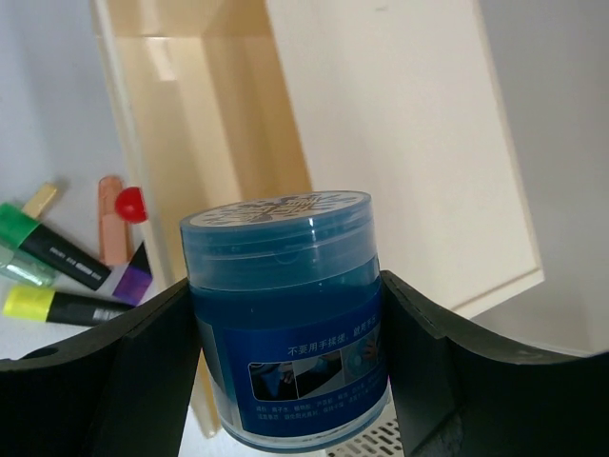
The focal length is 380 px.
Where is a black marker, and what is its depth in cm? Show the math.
Position in the image: (22, 232)
Edge pixels: (41, 261), (57, 235)
Apparent span = √((57 − 41)² + (261 − 235)²) = 31 px
Real span ≈ 2.6 cm
Distance from the camera = focal length × real span ÷ apparent span = 380 × 2.6 ÷ 31 = 31.9 cm
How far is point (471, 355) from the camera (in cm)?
6.5
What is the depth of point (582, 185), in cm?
40.5
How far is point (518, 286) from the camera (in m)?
0.258
